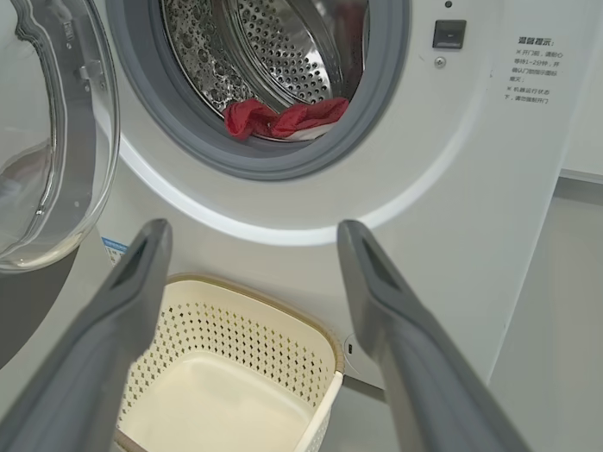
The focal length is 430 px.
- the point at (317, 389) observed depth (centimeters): 53
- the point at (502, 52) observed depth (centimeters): 32
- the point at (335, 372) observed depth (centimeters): 47
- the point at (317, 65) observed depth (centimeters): 75
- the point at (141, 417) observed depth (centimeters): 54
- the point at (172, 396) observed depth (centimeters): 57
